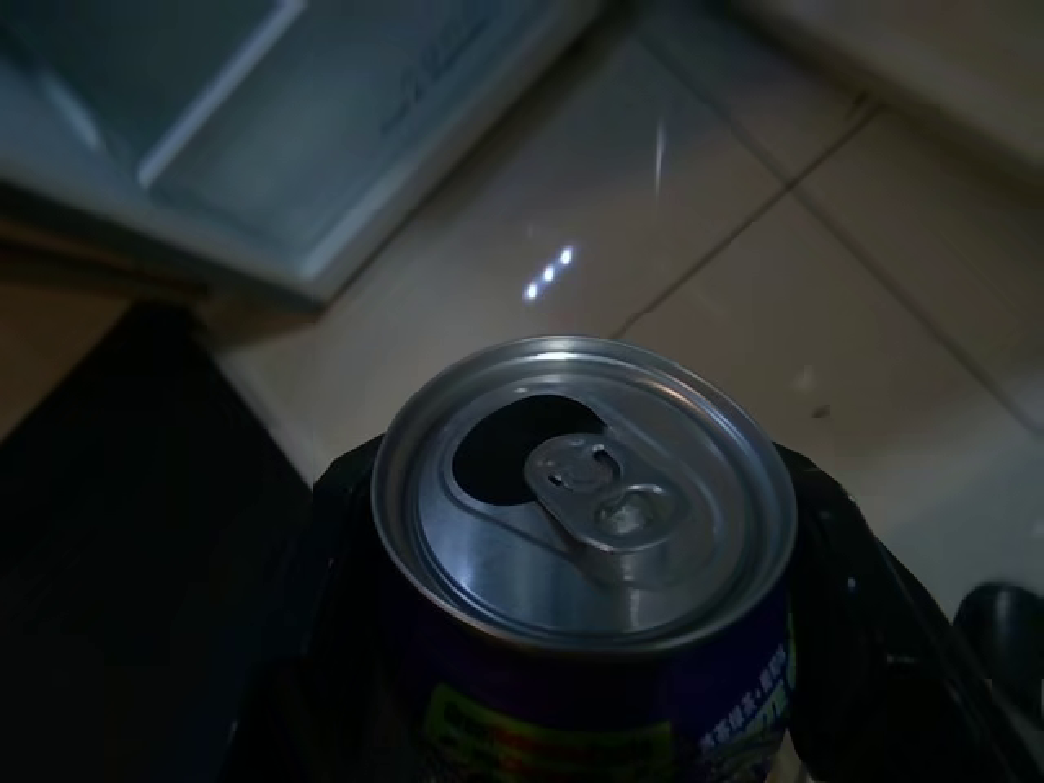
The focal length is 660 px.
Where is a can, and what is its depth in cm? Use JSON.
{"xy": [584, 514], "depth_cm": 7.1}
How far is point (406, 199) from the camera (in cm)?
65.9
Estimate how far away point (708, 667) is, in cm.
6.4
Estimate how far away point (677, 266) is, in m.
0.66
